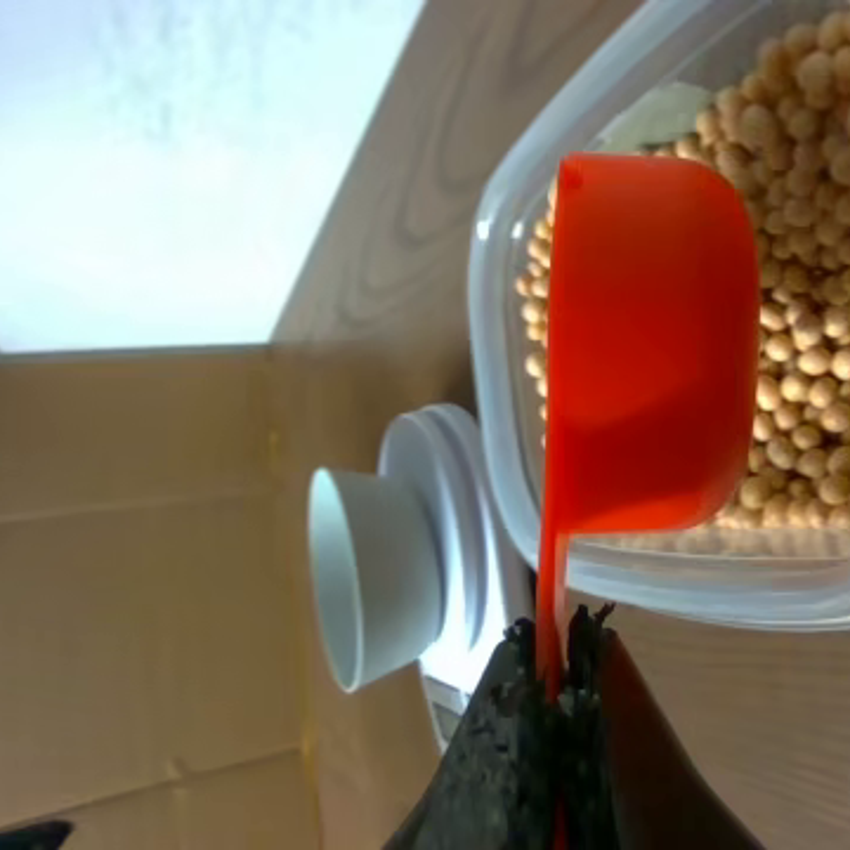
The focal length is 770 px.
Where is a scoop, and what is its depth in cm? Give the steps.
Position in the image: (652, 341)
Edges: (546, 425), (749, 433)
Apparent size = √((749 - 546)² + (433 - 425)²) = 203 px
Real size ≈ 2.8 cm
Distance = focal length · real size / apparent size = 770 · 2.8 / 203 = 10.6 cm
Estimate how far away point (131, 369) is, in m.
1.11
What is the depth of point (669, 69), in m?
0.16
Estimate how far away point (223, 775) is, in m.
1.08
